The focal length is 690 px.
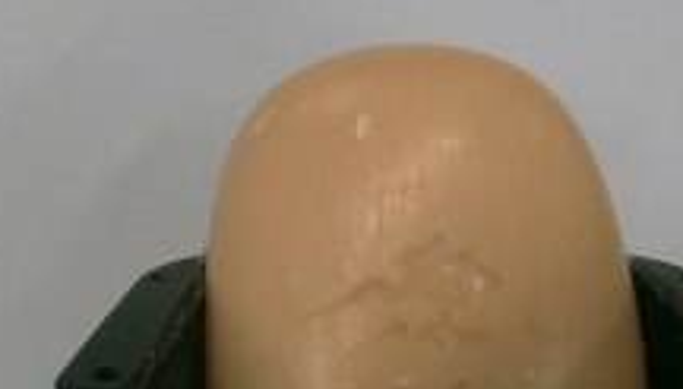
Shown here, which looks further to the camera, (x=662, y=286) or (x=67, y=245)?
(x=67, y=245)

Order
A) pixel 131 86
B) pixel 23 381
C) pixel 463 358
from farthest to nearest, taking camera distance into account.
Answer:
pixel 131 86 → pixel 23 381 → pixel 463 358

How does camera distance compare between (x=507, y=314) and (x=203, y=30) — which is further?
(x=203, y=30)

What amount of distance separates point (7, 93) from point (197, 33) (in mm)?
46

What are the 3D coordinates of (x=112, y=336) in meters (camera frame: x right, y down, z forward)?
(-0.025, 0.016, 0.075)

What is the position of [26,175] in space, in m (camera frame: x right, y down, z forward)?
(-0.071, -0.004, 0.156)

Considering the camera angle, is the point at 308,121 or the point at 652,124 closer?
the point at 308,121

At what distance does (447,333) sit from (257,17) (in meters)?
0.114

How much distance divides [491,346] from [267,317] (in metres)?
0.026

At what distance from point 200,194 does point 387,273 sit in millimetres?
86

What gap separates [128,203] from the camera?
0.503 ft

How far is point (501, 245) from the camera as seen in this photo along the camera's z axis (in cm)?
7.7

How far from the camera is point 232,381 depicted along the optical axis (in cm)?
8.0

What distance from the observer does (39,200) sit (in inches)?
6.07

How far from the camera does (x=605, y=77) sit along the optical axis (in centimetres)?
16.2

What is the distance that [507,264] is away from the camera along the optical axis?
7.7 cm

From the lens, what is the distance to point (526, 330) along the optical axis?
75 mm

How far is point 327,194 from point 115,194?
8.8 centimetres

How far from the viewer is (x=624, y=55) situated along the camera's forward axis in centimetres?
16.4

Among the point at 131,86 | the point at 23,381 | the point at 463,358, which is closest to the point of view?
the point at 463,358

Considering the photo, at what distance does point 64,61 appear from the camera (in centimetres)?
16.6

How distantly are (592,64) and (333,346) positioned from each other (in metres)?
0.116

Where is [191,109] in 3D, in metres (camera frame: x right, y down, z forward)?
(-0.034, -0.019, 0.161)
